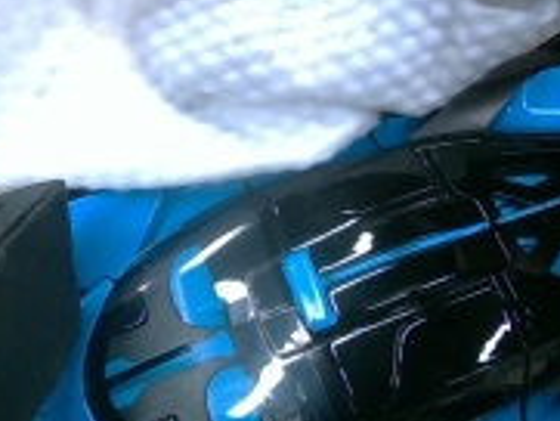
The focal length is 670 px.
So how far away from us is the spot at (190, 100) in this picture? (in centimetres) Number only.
10.5
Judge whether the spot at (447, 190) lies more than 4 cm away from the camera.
Yes.
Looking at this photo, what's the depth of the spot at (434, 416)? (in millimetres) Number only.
92
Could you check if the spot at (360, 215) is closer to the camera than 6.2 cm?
No.
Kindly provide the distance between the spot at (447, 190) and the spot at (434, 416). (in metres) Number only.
0.032
